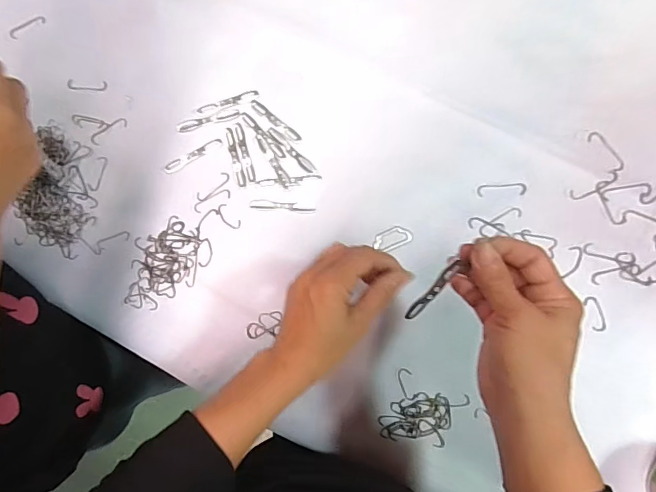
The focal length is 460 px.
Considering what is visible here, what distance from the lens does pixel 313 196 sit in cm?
50.0

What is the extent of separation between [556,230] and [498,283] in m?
0.217

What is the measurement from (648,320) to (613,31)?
28.1 cm

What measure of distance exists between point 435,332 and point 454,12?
32.7 cm

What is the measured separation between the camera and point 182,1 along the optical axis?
0.531 metres

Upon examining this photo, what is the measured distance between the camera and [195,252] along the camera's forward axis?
0.491m

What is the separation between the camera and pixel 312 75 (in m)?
0.521

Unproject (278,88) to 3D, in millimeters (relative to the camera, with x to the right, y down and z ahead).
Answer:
(-58, -169, 518)

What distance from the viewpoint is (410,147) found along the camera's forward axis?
0.508 meters

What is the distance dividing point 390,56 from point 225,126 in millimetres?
188

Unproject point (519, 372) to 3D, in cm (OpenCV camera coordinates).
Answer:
(11.5, 7.9, 29.2)

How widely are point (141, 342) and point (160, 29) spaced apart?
0.354m

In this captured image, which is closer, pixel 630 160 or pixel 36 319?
pixel 36 319

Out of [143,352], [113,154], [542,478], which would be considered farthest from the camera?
[113,154]

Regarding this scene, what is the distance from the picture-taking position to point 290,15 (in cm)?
53.3

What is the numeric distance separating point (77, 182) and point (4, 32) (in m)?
0.212

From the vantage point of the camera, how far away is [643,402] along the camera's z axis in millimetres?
482

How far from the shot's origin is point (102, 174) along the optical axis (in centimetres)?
50.6

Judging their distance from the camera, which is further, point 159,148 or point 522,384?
point 159,148

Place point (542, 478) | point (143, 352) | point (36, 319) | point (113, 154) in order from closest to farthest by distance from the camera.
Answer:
point (542, 478) → point (36, 319) → point (143, 352) → point (113, 154)

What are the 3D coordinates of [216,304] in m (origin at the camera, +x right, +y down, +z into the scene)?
(-0.123, 0.064, 0.483)

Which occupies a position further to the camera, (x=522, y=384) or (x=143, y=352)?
(x=143, y=352)

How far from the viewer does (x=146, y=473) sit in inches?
11.12
